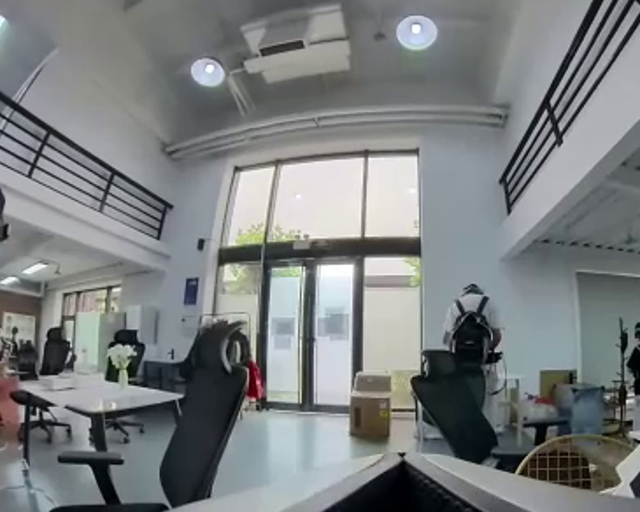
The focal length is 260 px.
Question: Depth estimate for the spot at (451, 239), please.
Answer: 3.71 metres.

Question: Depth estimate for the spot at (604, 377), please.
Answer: 2.19 metres.

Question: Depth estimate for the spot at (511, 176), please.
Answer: 3.39 metres.

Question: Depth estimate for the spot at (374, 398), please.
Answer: 2.76 metres.

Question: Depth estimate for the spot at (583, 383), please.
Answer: 2.28 metres.

